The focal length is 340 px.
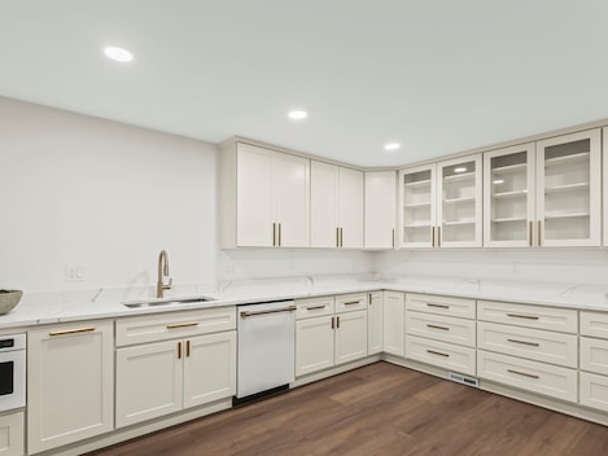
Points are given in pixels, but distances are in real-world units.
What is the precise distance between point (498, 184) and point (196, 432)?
12.1 ft

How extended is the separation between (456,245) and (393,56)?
252 centimetres

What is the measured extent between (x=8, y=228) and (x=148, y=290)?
1.08 m

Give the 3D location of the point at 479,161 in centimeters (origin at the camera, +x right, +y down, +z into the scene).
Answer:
(186, -70, 376)

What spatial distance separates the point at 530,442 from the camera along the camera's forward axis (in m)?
2.35

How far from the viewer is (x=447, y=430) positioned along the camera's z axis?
249cm

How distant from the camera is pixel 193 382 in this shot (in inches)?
101

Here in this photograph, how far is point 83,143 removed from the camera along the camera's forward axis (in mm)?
2760

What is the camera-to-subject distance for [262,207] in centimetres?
348

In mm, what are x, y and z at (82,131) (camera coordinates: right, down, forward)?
(-1782, -768, 2759)

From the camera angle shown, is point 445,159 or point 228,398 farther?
point 445,159

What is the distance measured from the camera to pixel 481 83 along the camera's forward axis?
233 cm

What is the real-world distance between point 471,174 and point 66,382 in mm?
4095

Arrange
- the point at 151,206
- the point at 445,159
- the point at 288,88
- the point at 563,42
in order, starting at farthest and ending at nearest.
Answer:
the point at 445,159
the point at 151,206
the point at 288,88
the point at 563,42

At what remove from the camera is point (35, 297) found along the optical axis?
2436 millimetres

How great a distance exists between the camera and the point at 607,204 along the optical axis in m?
2.96

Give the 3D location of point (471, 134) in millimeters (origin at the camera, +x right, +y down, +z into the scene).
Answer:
(1564, -872, 3324)

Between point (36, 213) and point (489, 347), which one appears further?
point (489, 347)

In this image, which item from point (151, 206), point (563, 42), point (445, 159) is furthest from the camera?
point (445, 159)

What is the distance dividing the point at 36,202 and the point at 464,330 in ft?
12.6

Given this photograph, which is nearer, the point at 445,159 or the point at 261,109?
the point at 261,109

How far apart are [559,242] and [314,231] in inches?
92.1

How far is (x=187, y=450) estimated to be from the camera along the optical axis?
2.20 meters
